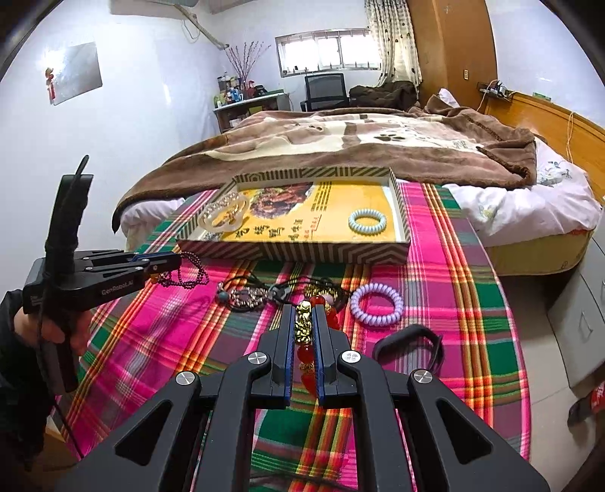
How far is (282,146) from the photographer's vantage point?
2.781 ft

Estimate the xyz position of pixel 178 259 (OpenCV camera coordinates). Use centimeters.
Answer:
(-13.6, 0.6, 23.4)

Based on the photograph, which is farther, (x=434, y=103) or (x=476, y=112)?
(x=434, y=103)

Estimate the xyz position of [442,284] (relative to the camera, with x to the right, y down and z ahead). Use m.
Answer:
(0.159, 0.034, 0.224)

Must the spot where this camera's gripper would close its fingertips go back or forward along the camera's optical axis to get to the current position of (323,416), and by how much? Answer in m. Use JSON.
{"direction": "forward", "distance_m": 0.020}

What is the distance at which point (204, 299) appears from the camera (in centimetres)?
26.3

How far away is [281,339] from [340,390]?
3.4 centimetres

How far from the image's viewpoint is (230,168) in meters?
0.737

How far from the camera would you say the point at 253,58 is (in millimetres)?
1923

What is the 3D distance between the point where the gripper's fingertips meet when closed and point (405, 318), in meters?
0.129

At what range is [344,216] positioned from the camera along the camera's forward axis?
1.134 feet

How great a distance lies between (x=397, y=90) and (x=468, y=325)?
237.5 cm

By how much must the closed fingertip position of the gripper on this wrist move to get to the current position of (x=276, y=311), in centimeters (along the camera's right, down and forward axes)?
(-2.6, 2.3, 10.8)

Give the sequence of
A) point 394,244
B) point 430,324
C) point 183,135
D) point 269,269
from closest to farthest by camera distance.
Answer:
1. point 430,324
2. point 394,244
3. point 269,269
4. point 183,135

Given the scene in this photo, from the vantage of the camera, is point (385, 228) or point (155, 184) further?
point (155, 184)

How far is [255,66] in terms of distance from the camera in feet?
6.564

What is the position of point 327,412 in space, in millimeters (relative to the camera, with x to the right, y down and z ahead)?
(21, 124, 151)

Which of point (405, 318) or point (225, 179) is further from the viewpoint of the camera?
point (225, 179)

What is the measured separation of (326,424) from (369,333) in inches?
3.65

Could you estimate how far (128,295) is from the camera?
11.22 inches

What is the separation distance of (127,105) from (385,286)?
6.081 ft

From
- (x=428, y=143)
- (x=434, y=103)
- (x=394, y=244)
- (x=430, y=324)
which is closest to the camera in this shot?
(x=430, y=324)

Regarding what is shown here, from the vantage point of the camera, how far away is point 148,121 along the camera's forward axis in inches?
49.91

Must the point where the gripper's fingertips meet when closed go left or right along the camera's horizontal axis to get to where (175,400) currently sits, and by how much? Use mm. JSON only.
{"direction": "left", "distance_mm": 38}

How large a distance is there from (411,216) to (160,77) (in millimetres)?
2122

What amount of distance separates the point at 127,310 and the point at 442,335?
38.5 centimetres

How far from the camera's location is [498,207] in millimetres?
426
